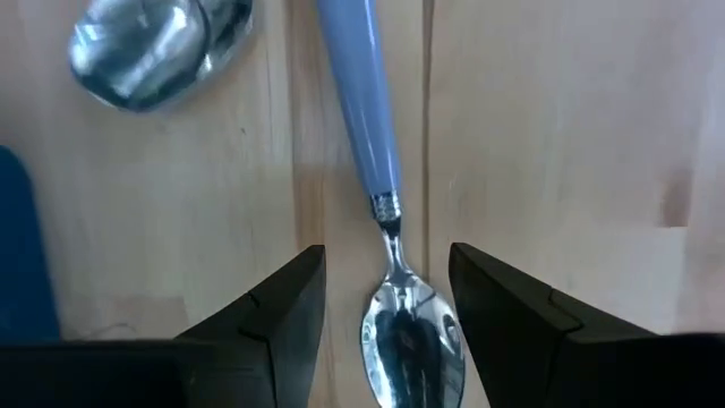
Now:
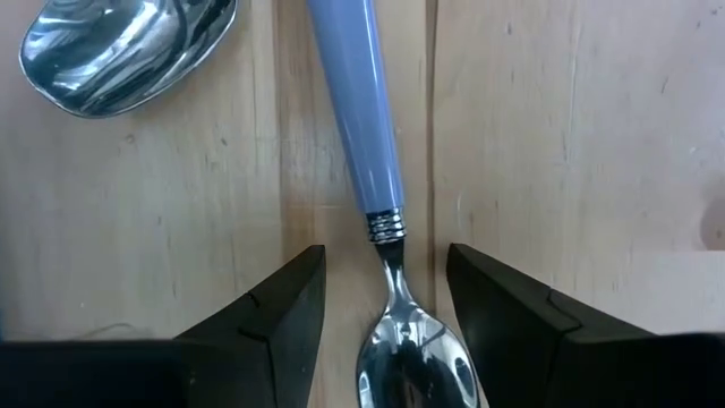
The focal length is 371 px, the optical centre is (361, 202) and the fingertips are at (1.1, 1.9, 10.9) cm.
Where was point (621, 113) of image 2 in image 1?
[595, 106]
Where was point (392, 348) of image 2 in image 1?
[390, 309]
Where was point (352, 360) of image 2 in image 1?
[357, 318]
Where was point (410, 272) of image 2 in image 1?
[407, 242]
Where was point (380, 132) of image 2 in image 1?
[381, 122]
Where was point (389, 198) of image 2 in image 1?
[389, 182]
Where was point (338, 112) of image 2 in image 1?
[343, 105]
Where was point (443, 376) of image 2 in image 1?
[433, 329]
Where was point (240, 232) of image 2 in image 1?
[258, 212]
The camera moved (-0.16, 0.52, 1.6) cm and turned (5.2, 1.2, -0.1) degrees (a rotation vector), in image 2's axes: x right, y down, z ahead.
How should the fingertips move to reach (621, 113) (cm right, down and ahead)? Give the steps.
In image 1: (595, 106)
Lens distortion: small
Without the rotation = (595, 106) rotated by (-5.2, -1.2, 0.1) degrees = (580, 143)
Parallax in x = 580 − 621 = -41 px
Pixels from centre = 580 − 361 = 219 px
Depth = (focal length × move right − pixels from centre × move ahead) / parallax = (371 × (-0.16) − 219 × 1.6) / (-41) = (-59.36 − 350.4) / (-41) = -409.76 / (-41) = 10.0 cm
Right of the camera = (x − centre x) × depth / focal length = (621 − 361) × 10.0 / 371 = 7.0 cm
Down from the camera = (y − centre y) × depth / focal length = (113 − 202) × 10.0 / 371 = -2.4 cm
From the fingertips = (right, down, depth) − fingertips = (7.0, -2.4, 10.0) − (1.1, 1.9, 10.9) = (5.9, -4.3, -0.9) cm
Would closing now pinch that exact spot? no
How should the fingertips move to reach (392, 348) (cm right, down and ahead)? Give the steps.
In image 1: (390, 309)
Lens distortion: small
Without the rotation = (390, 309) rotated by (-5.2, -1.2, 0.1) degrees = (383, 346)
Parallax in x = 383 − 392 = -9 px, too small to triangulate
Depth ≈ 10.5 cm
Right of the camera = (x − centre x) × depth / focal length = (392 − 361) × 10.5 / 371 = 0.9 cm
Down from the camera = (y − centre y) × depth / focal length = (348 − 202) × 10.5 / 371 = 4.1 cm
From the fingertips = (right, down, depth) − fingertips = (0.9, 4.1, 10.5) − (1.1, 1.9, 10.9) = (-0.2, 2.2, -0.4) cm
Would closing now pinch that exact spot? no
